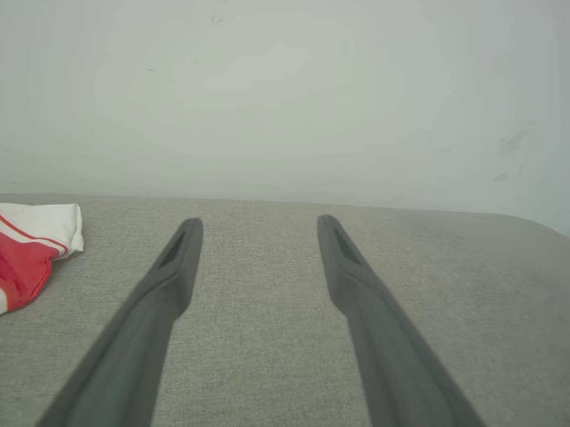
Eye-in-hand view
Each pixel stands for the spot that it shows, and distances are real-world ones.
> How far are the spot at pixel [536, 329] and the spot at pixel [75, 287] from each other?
~45.8 centimeters
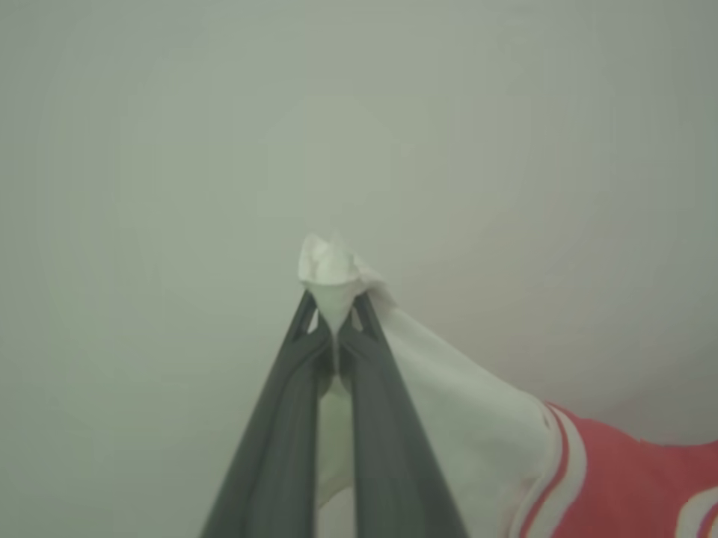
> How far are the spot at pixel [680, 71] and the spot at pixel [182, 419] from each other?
~54.4 centimeters
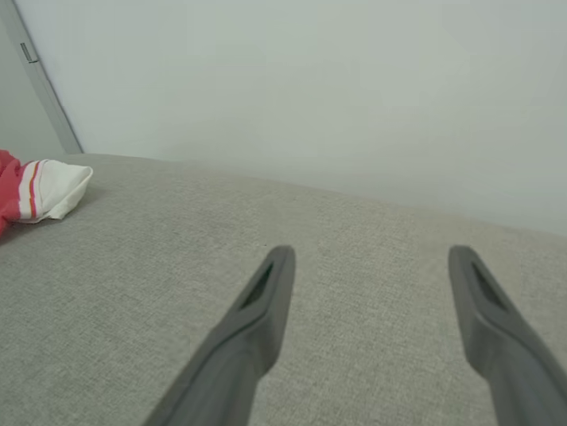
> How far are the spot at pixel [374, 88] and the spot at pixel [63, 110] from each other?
~72.4 centimeters
